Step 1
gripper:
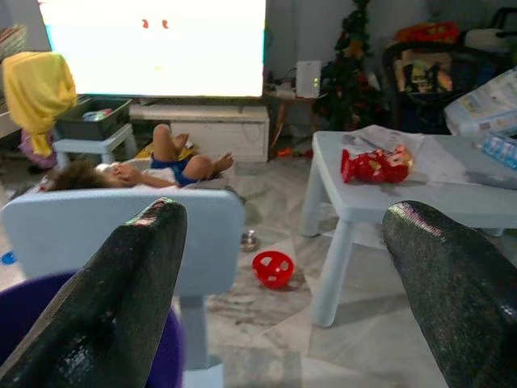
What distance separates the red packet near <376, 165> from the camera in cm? ~84.9 centimetres
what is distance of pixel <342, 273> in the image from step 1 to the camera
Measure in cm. ~89.7 centimetres
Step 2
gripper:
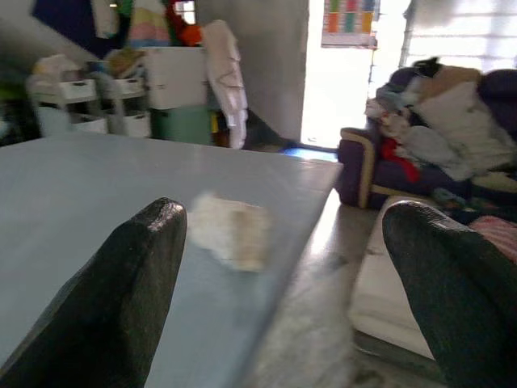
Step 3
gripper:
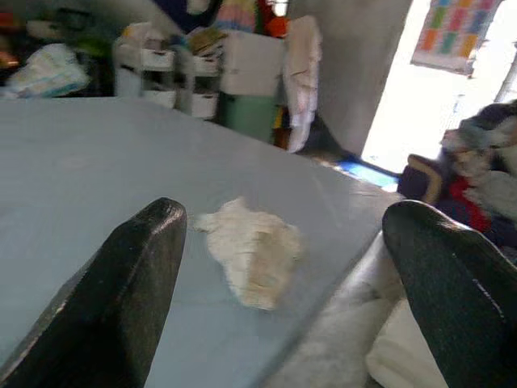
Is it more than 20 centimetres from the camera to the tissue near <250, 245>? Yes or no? yes
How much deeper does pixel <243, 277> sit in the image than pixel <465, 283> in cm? ~19.4 centimetres
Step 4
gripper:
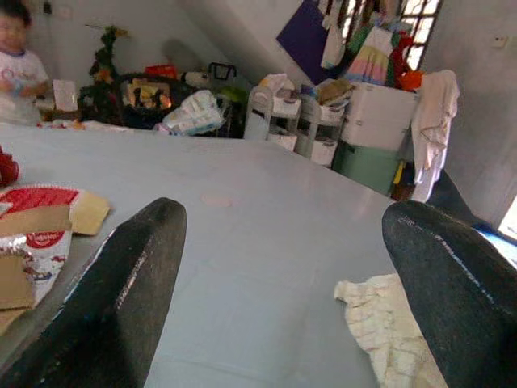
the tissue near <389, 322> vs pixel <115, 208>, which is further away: pixel <115, 208>
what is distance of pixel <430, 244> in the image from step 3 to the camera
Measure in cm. ~7.8 centimetres
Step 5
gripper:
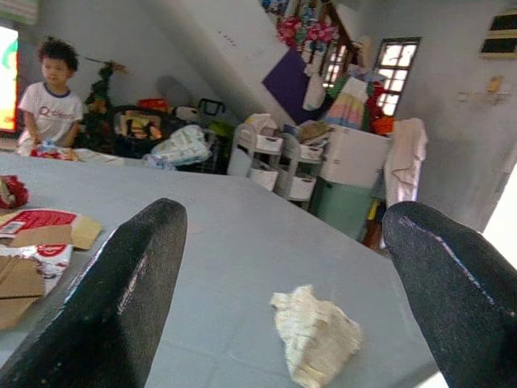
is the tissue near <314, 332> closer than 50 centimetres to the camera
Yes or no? yes
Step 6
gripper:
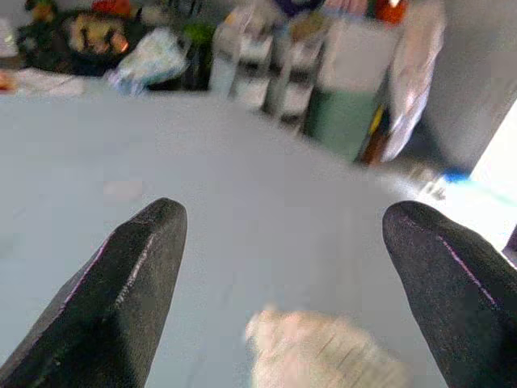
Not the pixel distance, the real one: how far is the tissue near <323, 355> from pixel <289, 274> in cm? ~9.3 centimetres
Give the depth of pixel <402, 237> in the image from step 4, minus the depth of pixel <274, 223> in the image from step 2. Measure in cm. -33.2 centimetres
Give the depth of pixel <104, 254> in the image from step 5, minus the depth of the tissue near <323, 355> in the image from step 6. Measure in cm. -16.2 centimetres
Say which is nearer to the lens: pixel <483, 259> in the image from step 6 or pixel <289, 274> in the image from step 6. pixel <483, 259> in the image from step 6
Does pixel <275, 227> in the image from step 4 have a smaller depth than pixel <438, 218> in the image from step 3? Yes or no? no
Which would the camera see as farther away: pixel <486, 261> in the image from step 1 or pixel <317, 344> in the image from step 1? pixel <317, 344> in the image from step 1
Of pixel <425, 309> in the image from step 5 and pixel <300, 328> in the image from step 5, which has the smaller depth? pixel <425, 309> in the image from step 5
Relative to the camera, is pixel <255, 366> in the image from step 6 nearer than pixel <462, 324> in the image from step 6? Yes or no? no
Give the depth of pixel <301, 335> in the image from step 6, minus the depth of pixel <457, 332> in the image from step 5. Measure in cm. 17.7 centimetres
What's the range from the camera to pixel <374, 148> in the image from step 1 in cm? ~103.4 centimetres
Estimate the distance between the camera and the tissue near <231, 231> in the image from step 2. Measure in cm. ~36.4 centimetres
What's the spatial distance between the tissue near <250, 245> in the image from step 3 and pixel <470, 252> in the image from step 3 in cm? ~21.0 centimetres
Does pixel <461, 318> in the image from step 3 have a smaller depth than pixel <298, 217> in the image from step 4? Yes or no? yes
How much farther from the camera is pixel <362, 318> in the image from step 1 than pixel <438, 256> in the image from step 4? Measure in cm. 96.7 centimetres
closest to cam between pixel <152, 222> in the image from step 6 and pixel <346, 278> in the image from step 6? pixel <152, 222> in the image from step 6
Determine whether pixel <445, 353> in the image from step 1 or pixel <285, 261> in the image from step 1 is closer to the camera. pixel <445, 353> in the image from step 1
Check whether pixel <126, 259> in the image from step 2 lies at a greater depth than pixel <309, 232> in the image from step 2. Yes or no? no
